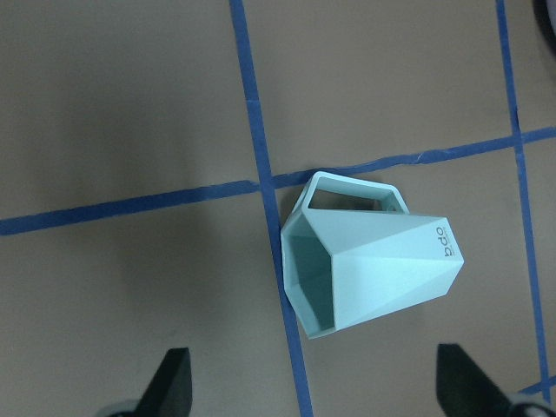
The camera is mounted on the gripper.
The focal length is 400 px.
Weighing the spot at pixel <516, 352> against the spot at pixel <332, 77> for camera distance, the nearer is the spot at pixel <332, 77>.
Weighing the spot at pixel <230, 120> against the spot at pixel <426, 33> for camera distance, the nearer is the spot at pixel <230, 120>.
Weighing the spot at pixel <189, 221> against the spot at pixel <537, 356> for camera distance, the nearer is the spot at pixel <189, 221>.
The spot at pixel <333, 30> is at a depth of 30.8 centimetres.
